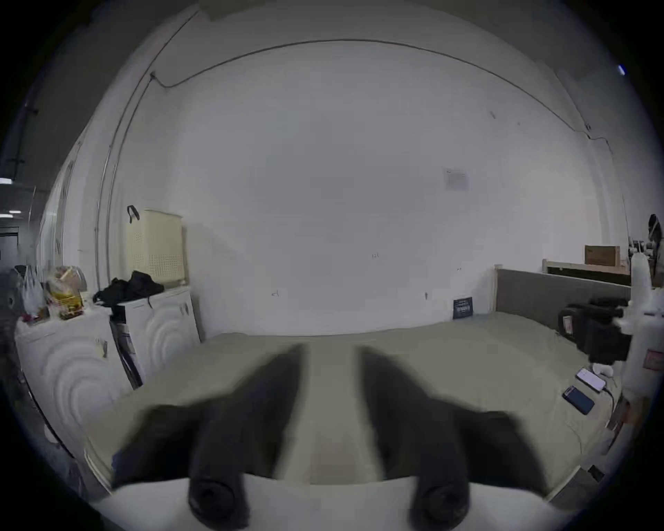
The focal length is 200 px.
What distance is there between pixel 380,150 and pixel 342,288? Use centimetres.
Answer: 94.7 cm.
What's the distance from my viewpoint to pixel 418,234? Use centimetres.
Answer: 116.4 cm.
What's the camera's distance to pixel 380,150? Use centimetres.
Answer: 114.0 cm.
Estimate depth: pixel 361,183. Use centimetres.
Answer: 115.7 cm.
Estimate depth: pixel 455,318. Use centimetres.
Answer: 118.3 cm.
